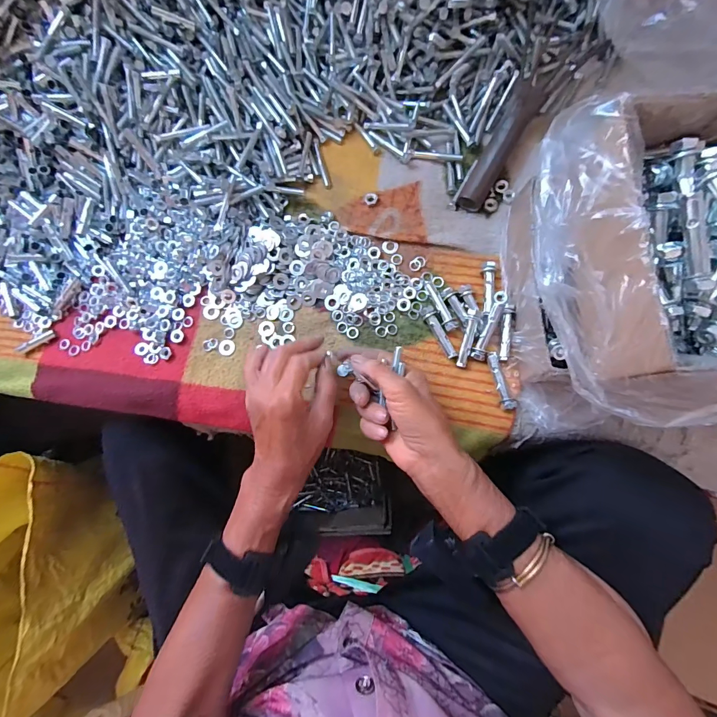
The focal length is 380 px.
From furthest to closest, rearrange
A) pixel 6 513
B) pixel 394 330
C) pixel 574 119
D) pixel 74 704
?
pixel 74 704
pixel 6 513
pixel 394 330
pixel 574 119

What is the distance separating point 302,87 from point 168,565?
56.1 cm

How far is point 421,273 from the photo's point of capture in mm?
407

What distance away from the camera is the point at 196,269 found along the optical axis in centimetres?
40.9

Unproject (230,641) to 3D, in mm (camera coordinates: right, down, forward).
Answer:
(-108, 236, 310)

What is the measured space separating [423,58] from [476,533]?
455 mm

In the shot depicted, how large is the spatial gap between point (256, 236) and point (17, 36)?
1.107 feet

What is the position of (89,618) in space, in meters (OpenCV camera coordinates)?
(-0.344, 0.331, 0.463)

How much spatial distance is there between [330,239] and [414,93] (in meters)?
0.18

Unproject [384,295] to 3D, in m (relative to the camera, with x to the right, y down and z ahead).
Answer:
(0.025, -0.065, 0.399)

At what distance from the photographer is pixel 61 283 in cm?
42.3

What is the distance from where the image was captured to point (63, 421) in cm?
58.7

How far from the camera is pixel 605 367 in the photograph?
0.27m

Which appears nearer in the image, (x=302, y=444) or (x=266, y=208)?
(x=302, y=444)

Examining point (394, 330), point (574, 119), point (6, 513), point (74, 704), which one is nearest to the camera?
point (574, 119)

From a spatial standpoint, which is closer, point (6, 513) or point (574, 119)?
point (574, 119)

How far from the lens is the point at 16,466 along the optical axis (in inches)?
17.70

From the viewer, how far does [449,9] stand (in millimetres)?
388

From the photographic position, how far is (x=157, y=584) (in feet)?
1.41

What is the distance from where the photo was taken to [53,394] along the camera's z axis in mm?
410

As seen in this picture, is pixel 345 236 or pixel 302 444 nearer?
pixel 302 444

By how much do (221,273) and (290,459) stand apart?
220 mm

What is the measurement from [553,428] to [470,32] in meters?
0.41
